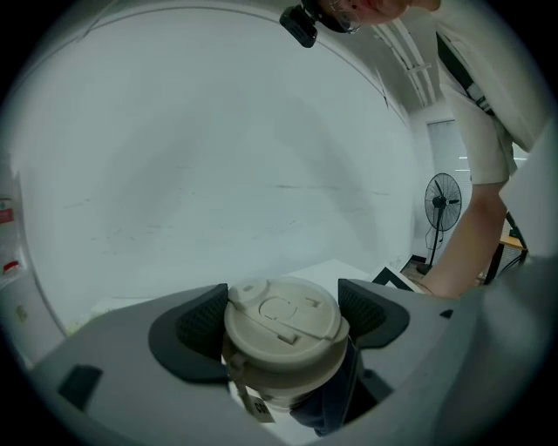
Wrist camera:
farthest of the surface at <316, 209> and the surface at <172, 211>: The surface at <316, 209>.
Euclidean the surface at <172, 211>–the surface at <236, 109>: 0.372m.
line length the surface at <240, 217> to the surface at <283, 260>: 0.224m.
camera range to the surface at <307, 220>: 0.499m.
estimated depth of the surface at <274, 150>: 0.407m.
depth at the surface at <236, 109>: 0.336m.
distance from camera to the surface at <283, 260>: 0.475m.
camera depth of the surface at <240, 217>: 0.388m.
